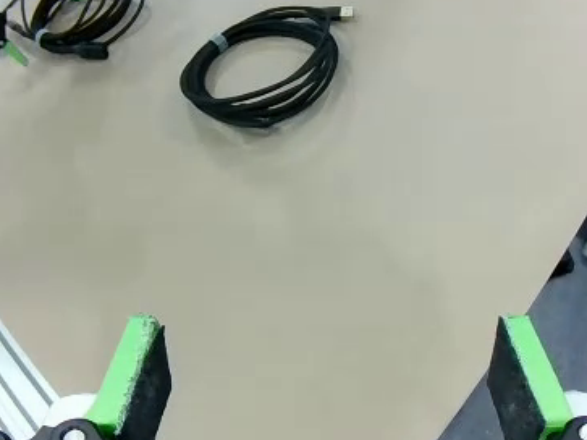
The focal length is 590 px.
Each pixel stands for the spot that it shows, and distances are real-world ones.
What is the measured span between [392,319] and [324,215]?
0.09 metres

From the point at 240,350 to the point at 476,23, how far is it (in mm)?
352

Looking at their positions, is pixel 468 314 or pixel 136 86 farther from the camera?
pixel 136 86

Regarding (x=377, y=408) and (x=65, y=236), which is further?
(x=65, y=236)

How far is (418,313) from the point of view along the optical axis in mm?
369

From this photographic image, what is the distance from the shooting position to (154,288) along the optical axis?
415 mm

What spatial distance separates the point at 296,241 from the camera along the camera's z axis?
413 mm

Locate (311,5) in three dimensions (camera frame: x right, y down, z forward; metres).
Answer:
(0.017, -0.210, 0.547)

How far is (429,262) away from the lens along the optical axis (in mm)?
385

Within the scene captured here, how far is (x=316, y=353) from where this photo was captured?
14.52 inches

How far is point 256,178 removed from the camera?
1.472 ft

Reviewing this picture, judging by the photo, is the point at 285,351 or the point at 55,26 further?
the point at 55,26

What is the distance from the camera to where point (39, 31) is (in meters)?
0.58

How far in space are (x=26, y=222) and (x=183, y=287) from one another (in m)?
0.17

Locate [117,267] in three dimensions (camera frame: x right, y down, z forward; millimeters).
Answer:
(-134, 37, 431)

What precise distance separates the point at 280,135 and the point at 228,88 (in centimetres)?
7.9

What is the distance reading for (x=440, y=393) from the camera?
1.113 feet

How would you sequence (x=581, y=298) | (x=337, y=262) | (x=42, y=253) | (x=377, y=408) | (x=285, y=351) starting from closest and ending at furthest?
(x=377, y=408) < (x=285, y=351) < (x=337, y=262) < (x=42, y=253) < (x=581, y=298)

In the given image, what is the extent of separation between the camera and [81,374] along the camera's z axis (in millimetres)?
390

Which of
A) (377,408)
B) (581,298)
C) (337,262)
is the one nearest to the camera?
(377,408)

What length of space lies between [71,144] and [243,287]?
0.23m

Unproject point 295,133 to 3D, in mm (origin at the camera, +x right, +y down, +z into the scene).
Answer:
(1, -69, 464)

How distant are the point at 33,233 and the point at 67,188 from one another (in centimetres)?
5.0
